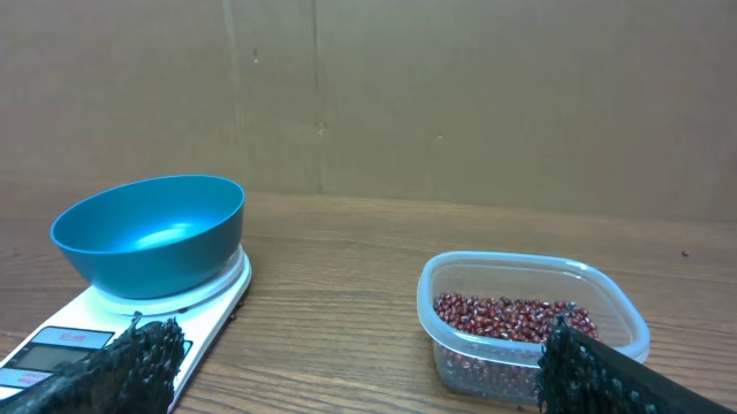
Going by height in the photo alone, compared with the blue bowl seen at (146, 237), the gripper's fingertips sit lower.
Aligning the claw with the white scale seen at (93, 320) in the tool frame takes 246 millimeters left and 162 millimeters down.
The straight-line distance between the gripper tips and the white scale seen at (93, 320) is 349 millimeters.
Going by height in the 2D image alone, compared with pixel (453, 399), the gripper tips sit higher.
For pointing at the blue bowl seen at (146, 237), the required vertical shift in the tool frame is down.
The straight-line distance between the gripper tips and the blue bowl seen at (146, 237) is 407 millimeters.
